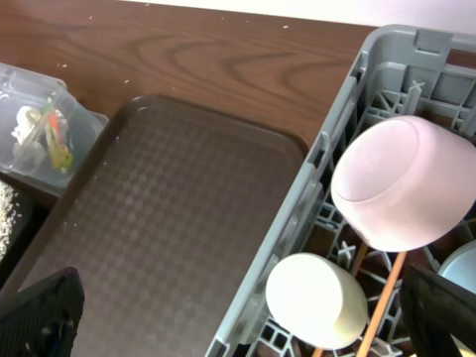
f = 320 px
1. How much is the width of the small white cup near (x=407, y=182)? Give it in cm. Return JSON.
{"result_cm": 10.2}
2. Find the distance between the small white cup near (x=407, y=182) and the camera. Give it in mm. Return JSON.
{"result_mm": 225}
